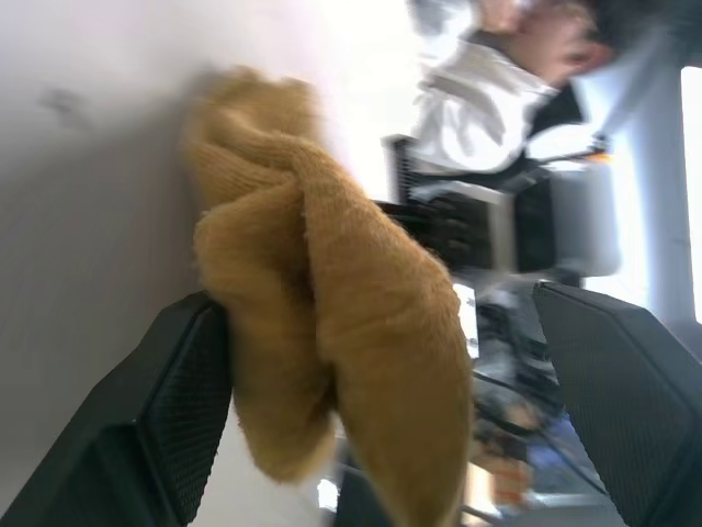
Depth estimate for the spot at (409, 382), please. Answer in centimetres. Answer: 7.7 cm
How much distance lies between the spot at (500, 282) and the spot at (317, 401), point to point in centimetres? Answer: 14.2 cm
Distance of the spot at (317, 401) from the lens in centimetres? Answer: 8.6 cm
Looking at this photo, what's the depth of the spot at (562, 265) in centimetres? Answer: 16.9 cm
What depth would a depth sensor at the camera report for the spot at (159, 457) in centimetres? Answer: 6.1 cm
